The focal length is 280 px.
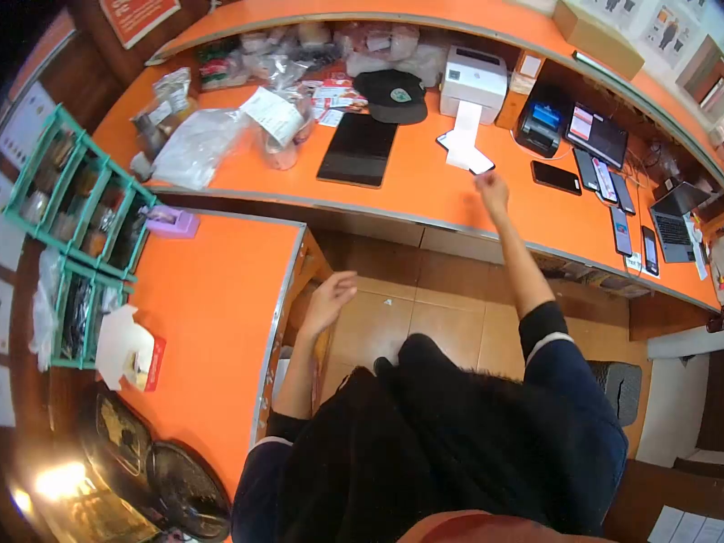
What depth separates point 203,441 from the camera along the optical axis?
58.6 cm

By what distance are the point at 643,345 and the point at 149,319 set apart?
2.682m

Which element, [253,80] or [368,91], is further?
[253,80]

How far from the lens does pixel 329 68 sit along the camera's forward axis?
771mm

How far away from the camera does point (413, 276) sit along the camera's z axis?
4.945ft

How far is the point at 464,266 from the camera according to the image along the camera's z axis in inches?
52.73

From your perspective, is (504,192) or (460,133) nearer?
(504,192)

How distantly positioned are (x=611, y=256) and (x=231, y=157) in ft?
3.607

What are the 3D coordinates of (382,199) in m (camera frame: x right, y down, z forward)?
(0.048, -0.170, 0.645)

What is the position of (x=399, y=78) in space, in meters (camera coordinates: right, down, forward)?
(0.097, -0.594, 0.700)

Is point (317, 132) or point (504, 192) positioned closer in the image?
point (504, 192)

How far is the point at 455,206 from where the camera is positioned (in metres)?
0.635

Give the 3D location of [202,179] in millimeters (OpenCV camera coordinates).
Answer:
(-458, -261, 669)

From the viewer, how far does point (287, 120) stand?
0.544 m

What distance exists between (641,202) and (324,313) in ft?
3.573

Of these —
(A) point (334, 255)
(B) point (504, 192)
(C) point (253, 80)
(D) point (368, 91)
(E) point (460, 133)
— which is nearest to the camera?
(B) point (504, 192)

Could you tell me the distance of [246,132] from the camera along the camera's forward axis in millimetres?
688

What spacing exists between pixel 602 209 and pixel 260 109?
965 mm

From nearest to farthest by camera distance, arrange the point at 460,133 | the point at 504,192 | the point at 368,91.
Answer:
the point at 504,192 → the point at 460,133 → the point at 368,91

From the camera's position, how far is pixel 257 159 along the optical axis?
66.6cm

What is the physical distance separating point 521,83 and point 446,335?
121.9cm

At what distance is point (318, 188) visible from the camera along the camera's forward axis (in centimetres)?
65.4

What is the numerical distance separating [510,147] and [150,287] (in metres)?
1.180
